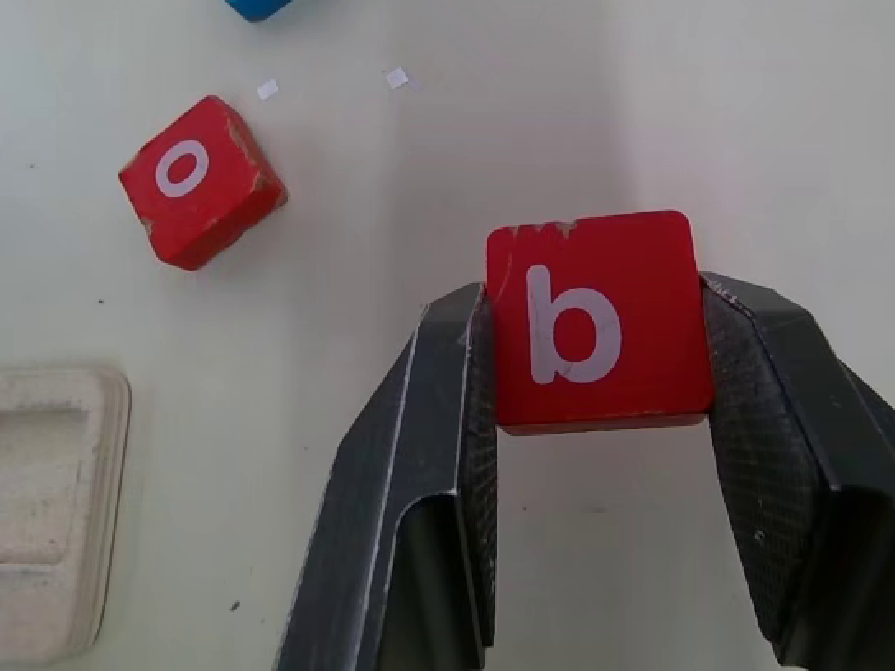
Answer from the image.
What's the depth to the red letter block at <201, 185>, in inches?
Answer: ~5.4 in
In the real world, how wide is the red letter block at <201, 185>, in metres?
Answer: ~0.030 m
